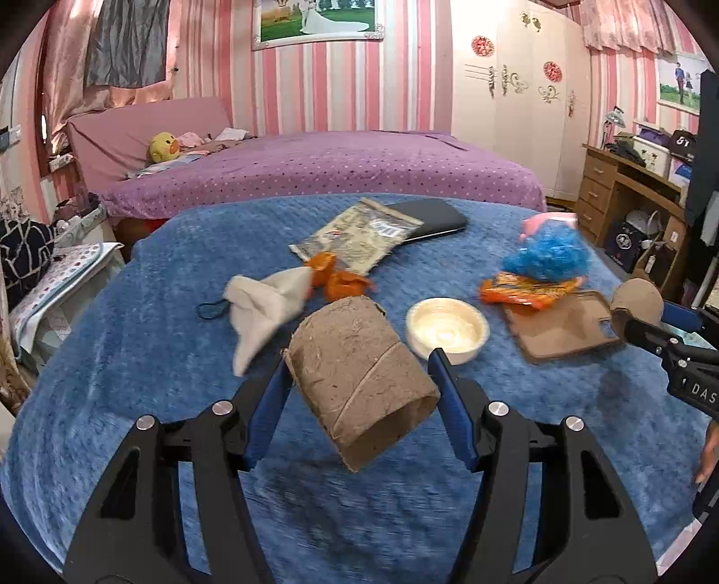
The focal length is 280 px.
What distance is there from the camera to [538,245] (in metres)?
0.230

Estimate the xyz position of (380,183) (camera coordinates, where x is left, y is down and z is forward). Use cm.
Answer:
(-7.4, -35.6, 92.3)

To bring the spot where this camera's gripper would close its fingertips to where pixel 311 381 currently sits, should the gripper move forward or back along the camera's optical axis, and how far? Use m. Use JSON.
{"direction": "back", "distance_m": 0.034}

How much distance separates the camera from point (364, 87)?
225.2 centimetres

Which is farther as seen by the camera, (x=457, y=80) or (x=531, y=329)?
(x=457, y=80)

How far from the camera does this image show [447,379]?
0.091 meters

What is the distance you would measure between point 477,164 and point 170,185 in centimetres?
125.7

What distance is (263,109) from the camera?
7.721ft

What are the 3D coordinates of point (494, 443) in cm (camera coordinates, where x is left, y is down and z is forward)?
(-3.8, 4.4, 6.2)

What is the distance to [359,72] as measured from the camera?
7.061ft

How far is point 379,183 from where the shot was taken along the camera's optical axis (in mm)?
923

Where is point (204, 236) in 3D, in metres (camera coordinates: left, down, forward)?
(0.217, -0.069, 0.345)

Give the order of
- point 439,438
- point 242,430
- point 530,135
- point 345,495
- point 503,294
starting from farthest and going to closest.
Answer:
1. point 530,135
2. point 503,294
3. point 439,438
4. point 345,495
5. point 242,430

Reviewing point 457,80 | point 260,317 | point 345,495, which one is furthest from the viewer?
point 457,80

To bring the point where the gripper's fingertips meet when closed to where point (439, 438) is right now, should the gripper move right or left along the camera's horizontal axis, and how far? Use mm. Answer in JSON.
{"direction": "right", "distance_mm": 48}

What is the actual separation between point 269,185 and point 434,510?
1017mm

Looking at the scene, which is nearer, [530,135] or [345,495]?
[345,495]

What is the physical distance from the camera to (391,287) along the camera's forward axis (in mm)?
266

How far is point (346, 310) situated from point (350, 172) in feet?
2.936

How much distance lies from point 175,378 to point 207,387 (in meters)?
0.032

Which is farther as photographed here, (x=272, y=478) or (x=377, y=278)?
(x=377, y=278)

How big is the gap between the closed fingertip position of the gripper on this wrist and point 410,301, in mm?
129

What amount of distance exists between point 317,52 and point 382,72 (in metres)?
0.687

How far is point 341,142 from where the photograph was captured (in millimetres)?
1361

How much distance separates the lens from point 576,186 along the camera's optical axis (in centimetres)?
207.4

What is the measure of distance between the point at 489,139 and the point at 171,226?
244.1 cm

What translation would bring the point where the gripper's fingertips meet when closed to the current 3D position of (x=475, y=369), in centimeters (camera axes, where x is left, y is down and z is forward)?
(-8.4, 2.5, 5.2)
